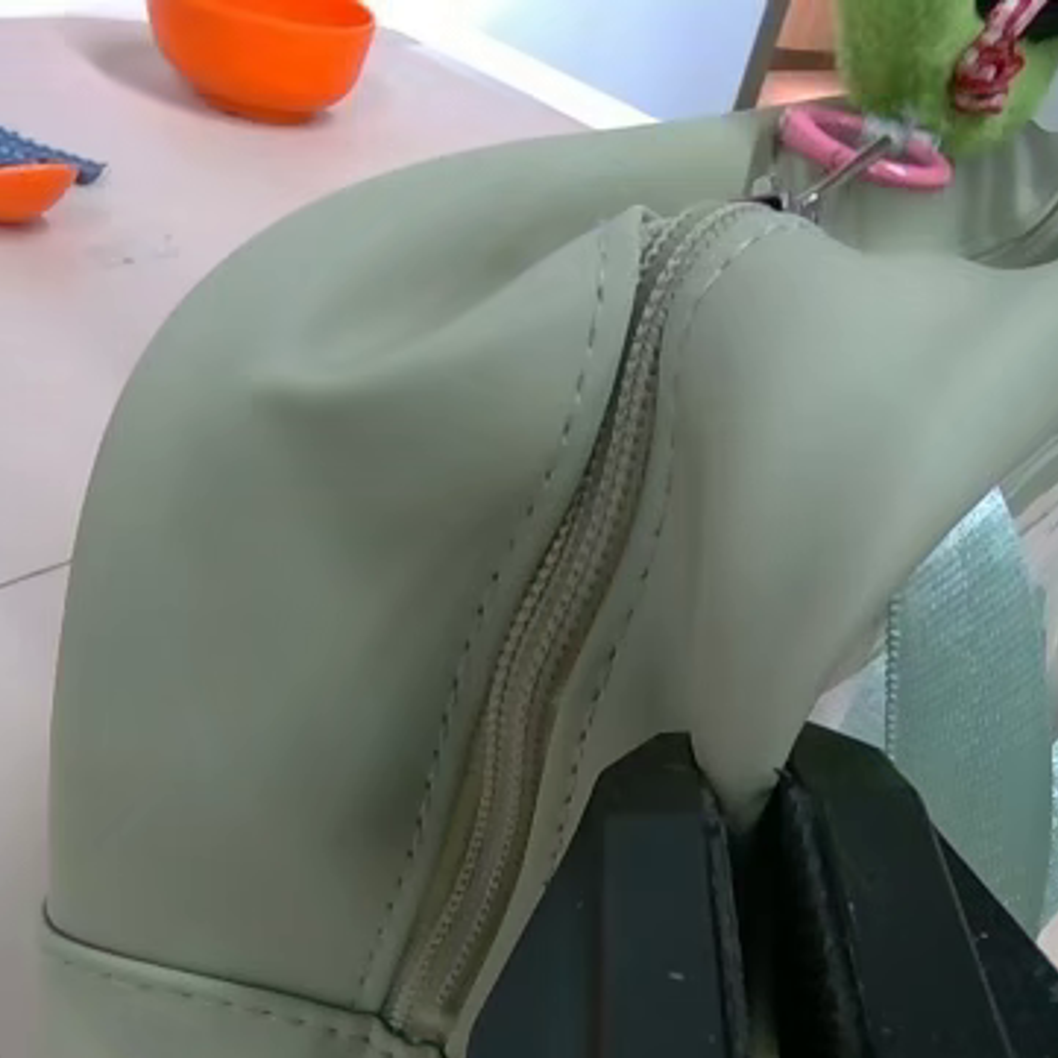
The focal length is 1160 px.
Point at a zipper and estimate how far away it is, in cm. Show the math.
Pixel: (467, 901)
Edge pixels: (397, 1026), (715, 206)
Size in the image = √((715 - 397)² + (1026 - 206)²) = 880 px
Real size ≈ 9.0 cm
Depth = focal length × real size / size in the image = 1160 × 9.0 / 880 = 11.9 cm
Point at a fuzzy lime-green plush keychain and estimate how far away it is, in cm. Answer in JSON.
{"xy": [904, 45], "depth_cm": 16.2}
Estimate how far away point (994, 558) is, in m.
0.107
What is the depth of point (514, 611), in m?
0.113
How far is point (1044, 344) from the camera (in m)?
0.104
